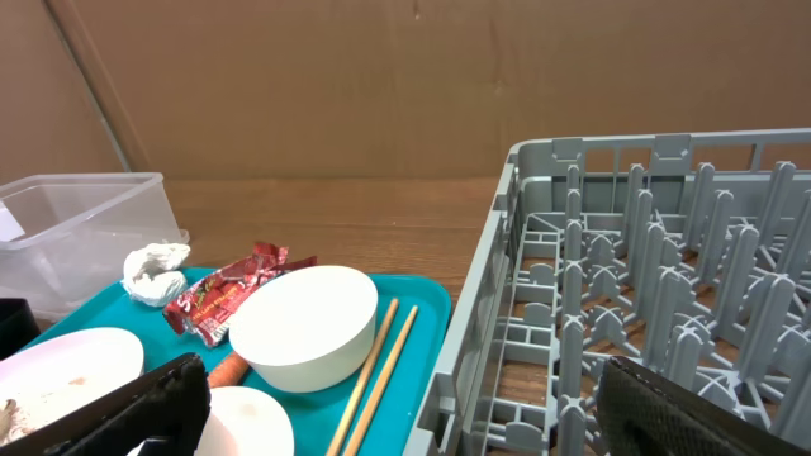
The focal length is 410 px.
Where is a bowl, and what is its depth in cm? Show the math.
Position in the image: (302, 327)
Endpoints: (229, 329), (374, 329)
Span in pixels = 374 - 229 = 145 px
Physical span ≈ 11.4 cm
Distance from the camera = focal length × physical span / span in pixels = 410 × 11.4 / 145 = 32.2 cm
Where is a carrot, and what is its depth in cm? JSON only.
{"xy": [226, 375], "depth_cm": 31.9}
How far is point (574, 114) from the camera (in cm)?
54.7
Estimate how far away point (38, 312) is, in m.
0.470
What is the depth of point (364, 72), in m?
0.621
